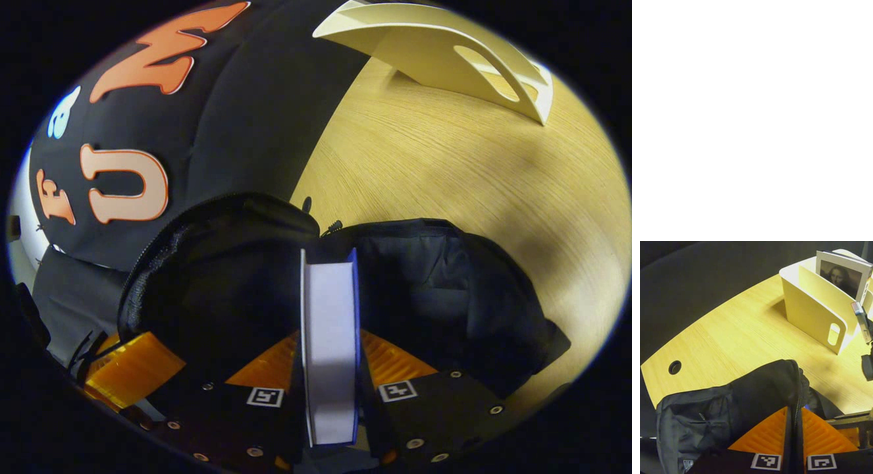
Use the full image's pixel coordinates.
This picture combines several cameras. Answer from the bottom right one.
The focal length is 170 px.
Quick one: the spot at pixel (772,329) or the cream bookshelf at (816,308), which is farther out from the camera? The spot at pixel (772,329).
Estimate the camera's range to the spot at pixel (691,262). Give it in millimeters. 390 millimeters.
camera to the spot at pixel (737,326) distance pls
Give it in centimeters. 54.4 centimeters.
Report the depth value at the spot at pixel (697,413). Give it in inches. 12.9 inches.
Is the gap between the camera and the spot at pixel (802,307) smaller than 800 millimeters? Yes.
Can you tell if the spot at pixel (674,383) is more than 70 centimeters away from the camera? No.
